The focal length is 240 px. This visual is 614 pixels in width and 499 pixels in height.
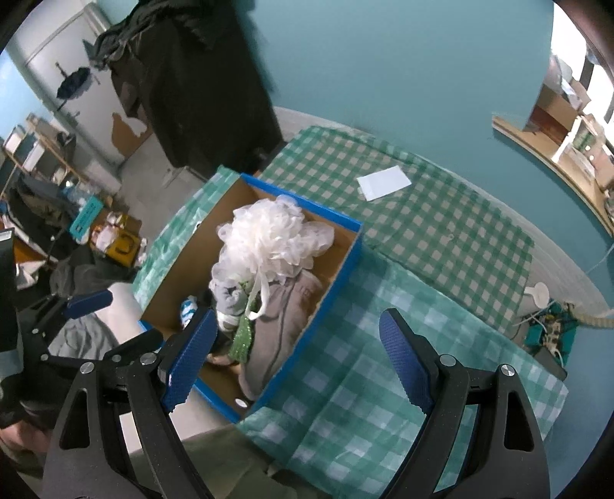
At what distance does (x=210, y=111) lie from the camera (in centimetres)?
85.6

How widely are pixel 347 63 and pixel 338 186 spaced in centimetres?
47.8

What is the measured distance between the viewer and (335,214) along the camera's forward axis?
0.307 m

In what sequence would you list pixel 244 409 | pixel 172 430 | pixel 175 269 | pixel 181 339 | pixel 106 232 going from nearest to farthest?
pixel 172 430 → pixel 181 339 → pixel 244 409 → pixel 175 269 → pixel 106 232

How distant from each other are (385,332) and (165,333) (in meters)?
0.366

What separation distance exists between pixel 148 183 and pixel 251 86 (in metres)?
1.402

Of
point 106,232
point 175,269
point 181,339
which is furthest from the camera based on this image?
point 106,232

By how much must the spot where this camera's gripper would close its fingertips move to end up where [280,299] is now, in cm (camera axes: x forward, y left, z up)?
(19.5, 2.4, -3.5)

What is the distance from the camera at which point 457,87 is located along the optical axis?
0.443 metres

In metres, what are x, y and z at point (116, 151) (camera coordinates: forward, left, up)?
(1.966, 2.067, 1.119)

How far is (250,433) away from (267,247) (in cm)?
31.1

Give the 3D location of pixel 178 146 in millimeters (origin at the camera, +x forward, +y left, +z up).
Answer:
(985, 581, 500)

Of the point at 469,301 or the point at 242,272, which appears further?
the point at 469,301

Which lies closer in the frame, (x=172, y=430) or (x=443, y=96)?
(x=172, y=430)

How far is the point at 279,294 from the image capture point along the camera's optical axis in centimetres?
32.6

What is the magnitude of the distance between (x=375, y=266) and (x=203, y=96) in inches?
36.61

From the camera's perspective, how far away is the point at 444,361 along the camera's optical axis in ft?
0.231

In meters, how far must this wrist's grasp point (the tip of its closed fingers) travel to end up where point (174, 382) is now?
0.078

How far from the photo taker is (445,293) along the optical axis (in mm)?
611

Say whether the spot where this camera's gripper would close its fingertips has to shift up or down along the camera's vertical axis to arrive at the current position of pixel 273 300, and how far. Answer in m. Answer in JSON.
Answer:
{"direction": "down", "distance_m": 0.036}

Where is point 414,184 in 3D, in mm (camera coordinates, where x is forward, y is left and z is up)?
(782, -435, 240)

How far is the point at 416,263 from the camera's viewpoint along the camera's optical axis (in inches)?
26.77

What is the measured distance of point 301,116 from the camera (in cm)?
104.6

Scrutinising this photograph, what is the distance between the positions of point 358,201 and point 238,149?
26.83 inches

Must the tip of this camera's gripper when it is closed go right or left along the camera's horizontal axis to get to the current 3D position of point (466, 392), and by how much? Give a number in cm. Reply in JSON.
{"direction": "right", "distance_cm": 5.5}

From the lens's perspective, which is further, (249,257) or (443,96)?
(443,96)

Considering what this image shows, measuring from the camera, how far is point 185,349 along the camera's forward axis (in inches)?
3.17
